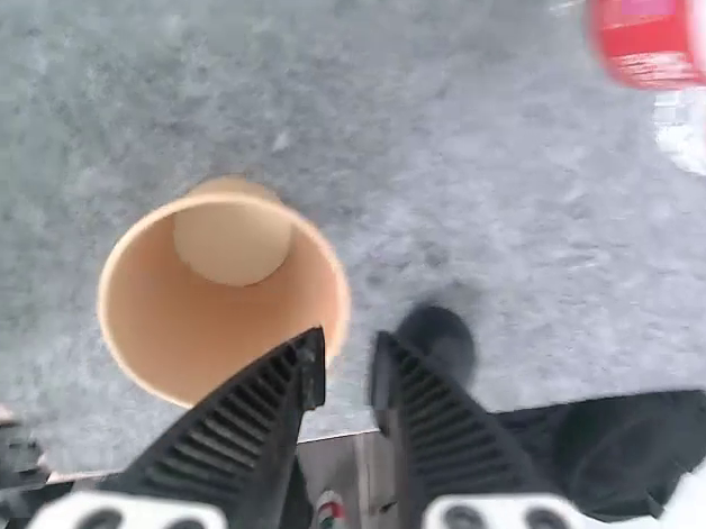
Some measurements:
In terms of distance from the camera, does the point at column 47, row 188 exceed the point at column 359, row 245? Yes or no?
No.

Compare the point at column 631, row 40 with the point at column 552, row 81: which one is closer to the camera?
point at column 631, row 40

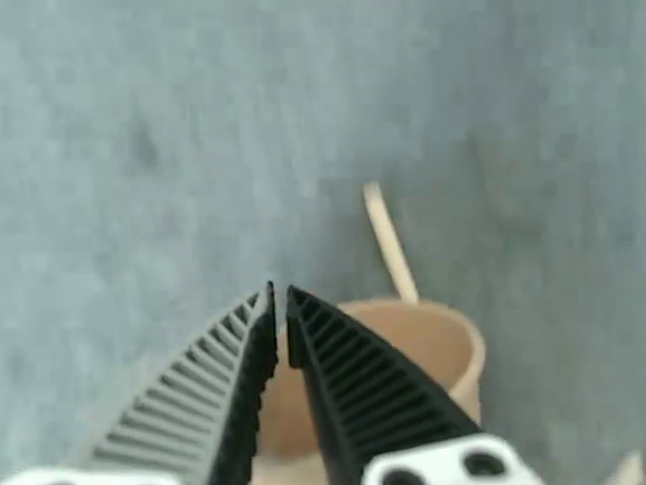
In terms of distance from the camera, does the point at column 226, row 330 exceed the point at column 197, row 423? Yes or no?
Yes.

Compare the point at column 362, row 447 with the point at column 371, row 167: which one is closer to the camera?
point at column 362, row 447

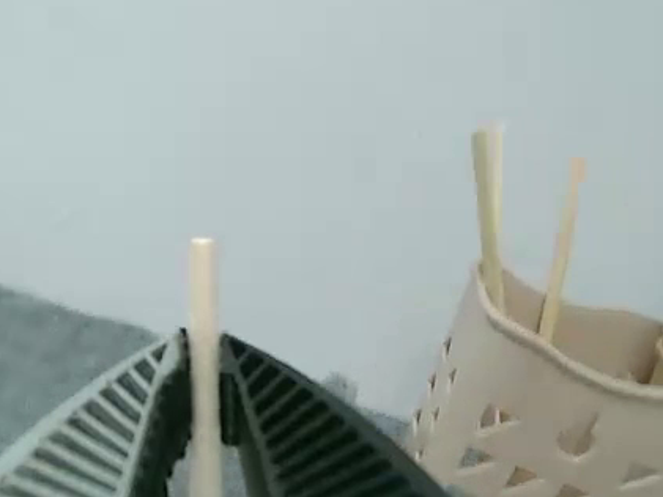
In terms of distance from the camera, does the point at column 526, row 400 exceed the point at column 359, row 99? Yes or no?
No.

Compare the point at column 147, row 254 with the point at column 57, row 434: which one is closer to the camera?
point at column 57, row 434

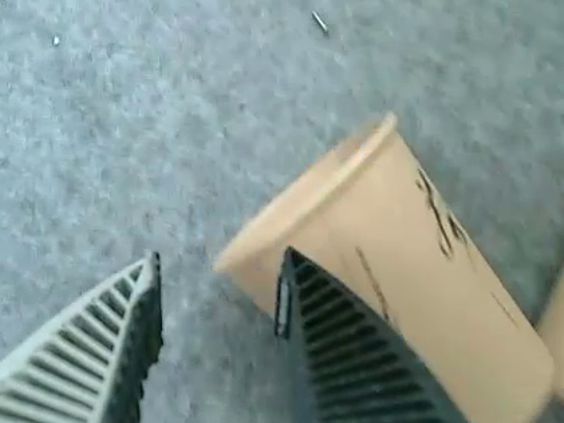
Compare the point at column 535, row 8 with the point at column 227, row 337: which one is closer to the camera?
point at column 227, row 337

